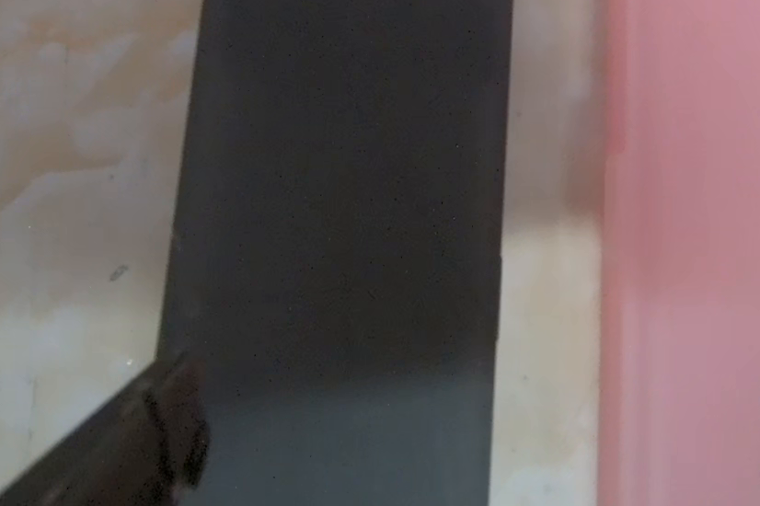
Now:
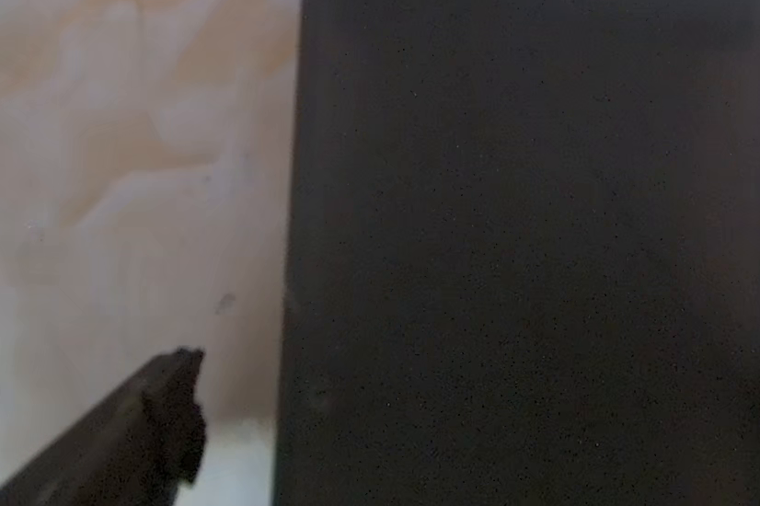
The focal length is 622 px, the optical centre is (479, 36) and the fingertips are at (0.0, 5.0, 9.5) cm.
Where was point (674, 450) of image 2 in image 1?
[435, 341]
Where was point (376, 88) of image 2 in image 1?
[244, 103]
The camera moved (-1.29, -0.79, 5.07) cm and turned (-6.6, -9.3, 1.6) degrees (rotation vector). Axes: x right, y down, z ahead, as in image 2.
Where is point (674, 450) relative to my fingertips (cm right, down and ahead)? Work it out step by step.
Match in image 1: (435, 341)
Lens distortion: small
Without the rotation = (435, 341) rotated by (6.6, 9.3, -1.6) degrees = (543, 257)
Shift in y = 257 - 450 = -193 px
Pixels from centre = 257 - 36 = 221 px
Depth = (focal length * move down - pixels from centre * move ahead) / shift = (622 * (-0.79) - 221 * 5.07) / (-193) = (-491.38 - 1120.47) / (-193) = -1611.85 / (-193) = 8.4 cm
Right of the camera: about 2.6 cm
Down from the camera: about 5.2 cm
Offset = (right, down, depth) - fingertips = (2.6, 5.2, 8.4) - (0.0, 5.0, 9.5) = (2.6, 0.2, -1.1) cm
Between the fingers? maybe
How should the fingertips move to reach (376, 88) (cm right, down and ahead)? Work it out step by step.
Match in image 1: (244, 103)
Lens distortion: small
Without the rotation = (244, 103) rotated by (6.6, 9.3, -1.6) degrees = (356, 34)
Shift in y = 34 - 88 = -54 px
Pixels from centre = 34 - 36 = -2 px
Depth = (focal length * move down - pixels from centre * move ahead) / shift = (622 * (-0.79) - (-2) * 5.07) / (-54) = (-491.38 - (-10.14)) / (-54) = -481.24 / (-54) = 8.9 cm
Right of the camera = (x - centre x) * depth / focal length = (376 - 479) * 8.9 / 622 = -1.5 cm
Down from the camera = (y - centre y) * depth / focal length = (88 - 36) * 8.9 / 622 = 0.7 cm
Offset = (right, down, depth) - fingertips = (-1.5, 0.7, 8.9) - (0.0, 5.0, 9.5) = (-1.5, -4.3, -0.6) cm
Between the fingers? no
